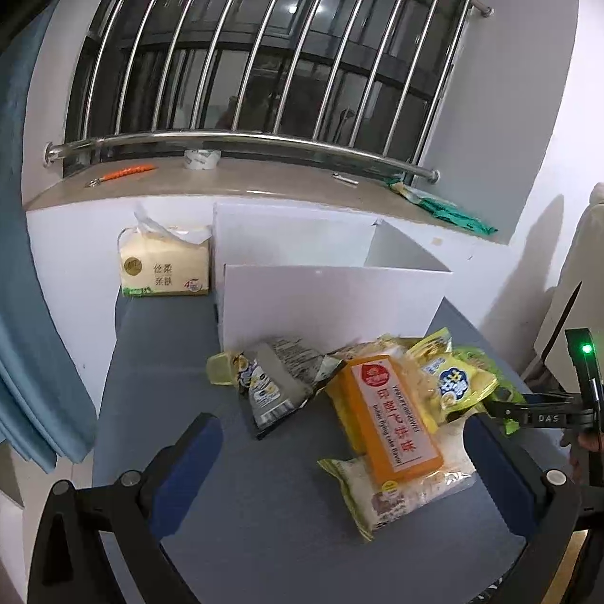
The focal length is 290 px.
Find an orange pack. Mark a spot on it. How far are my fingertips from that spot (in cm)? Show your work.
Where the fingertips would meet: at (344, 406), depth ~ 13.1 cm
Orange pack: at (394, 419), depth ~ 22.4 cm
Forward = object depth - fingertip depth = 22.4 - 13.1 = 9.3 cm
Right of the fingertips ~ 3.9 cm
Down from the fingertips ~ 3.6 cm
Straight-line distance = sqrt(forward**2 + right**2 + down**2) = sqrt(9.3**2 + 3.9**2 + 3.6**2) = 10.7 cm
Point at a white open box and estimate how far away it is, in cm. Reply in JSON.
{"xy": [332, 310], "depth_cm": 31.0}
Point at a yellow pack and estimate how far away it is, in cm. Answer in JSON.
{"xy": [451, 381], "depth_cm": 28.9}
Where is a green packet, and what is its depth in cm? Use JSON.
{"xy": [451, 214], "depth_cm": 68.0}
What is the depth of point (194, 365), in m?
0.28
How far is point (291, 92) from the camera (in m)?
0.66
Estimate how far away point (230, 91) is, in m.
0.60
